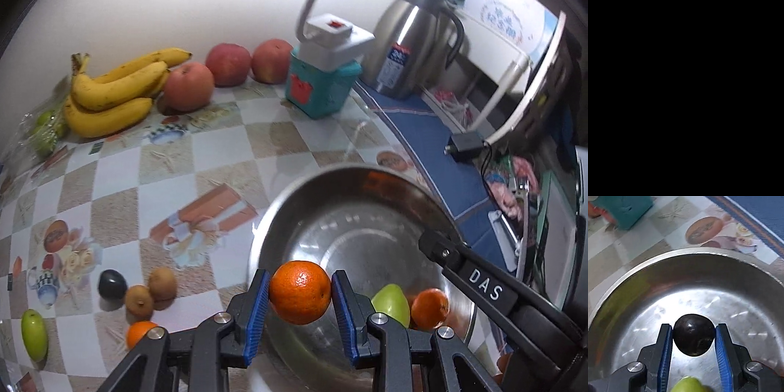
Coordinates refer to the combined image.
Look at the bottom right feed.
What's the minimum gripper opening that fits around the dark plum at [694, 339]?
2.6 cm
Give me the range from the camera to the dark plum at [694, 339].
11.5 cm
